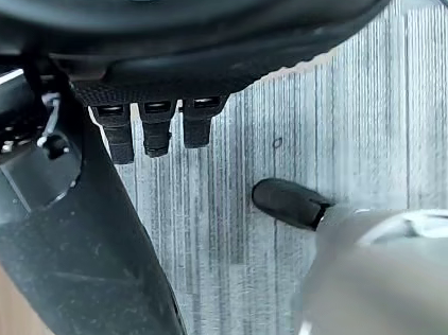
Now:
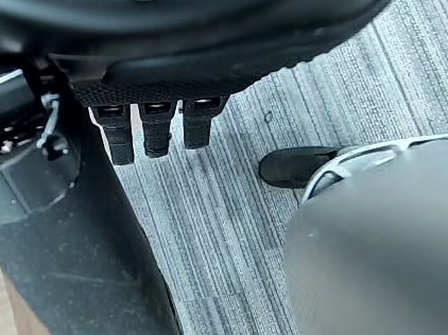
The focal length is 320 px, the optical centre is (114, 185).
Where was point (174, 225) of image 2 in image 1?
[155, 218]
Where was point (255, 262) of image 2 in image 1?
[218, 271]
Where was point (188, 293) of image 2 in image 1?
hidden
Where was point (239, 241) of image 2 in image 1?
[210, 248]
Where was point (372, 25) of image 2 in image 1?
[409, 86]
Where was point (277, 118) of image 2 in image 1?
[287, 146]
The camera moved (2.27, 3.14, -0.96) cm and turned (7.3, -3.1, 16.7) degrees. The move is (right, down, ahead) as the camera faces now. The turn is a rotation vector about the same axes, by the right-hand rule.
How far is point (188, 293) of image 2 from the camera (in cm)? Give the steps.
Match in image 1: hidden, so can't triangulate
Depth by eye ≈ 64.9 cm
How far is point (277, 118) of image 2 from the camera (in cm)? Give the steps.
Match in image 1: (287, 146)
Lens distortion: small
Without the rotation = (287, 146) rotated by (-7.3, 3.1, -16.7) degrees = (293, 135)
Shift in y = 135 - 118 = 17 px
Pixels from centre = 135 - 185 = -50 px
Depth = (focal length × move down - pixels from centre × move ahead) / shift = (320 × 3.14 - (-50) × (-0.96)) / 17 = (1004.8 - 48) / 17 = 956.8 / 17 = 56.3 cm
